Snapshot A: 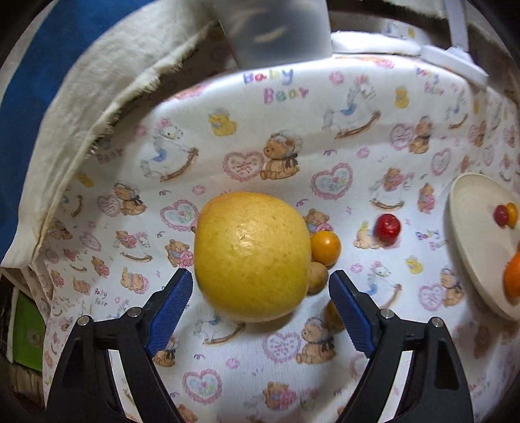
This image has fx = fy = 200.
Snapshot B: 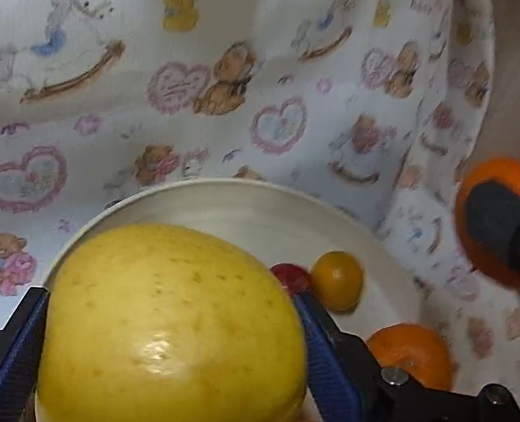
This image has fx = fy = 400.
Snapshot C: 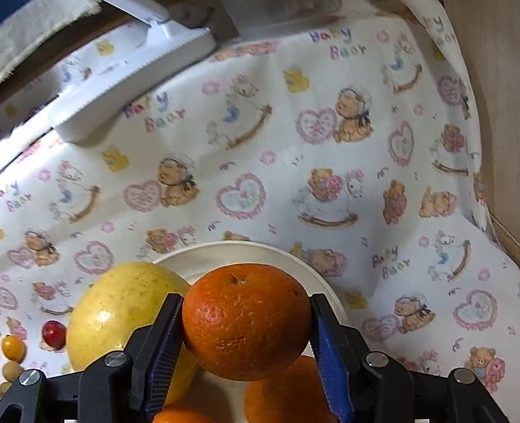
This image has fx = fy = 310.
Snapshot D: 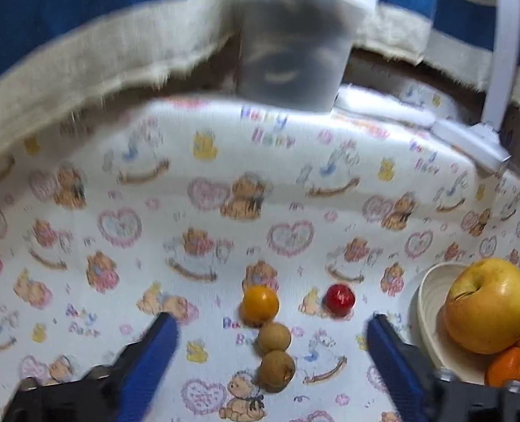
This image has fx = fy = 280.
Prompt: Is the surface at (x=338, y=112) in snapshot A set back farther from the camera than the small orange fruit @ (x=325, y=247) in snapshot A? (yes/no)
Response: No

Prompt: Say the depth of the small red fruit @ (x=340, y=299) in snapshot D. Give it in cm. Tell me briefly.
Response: Estimated at 21.1 cm.

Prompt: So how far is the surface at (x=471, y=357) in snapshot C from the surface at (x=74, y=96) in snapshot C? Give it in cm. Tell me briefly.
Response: That's roughly 31.6 cm.

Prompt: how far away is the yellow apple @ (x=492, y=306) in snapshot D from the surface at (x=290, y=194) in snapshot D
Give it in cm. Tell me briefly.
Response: About 18.1 cm, straight-line.

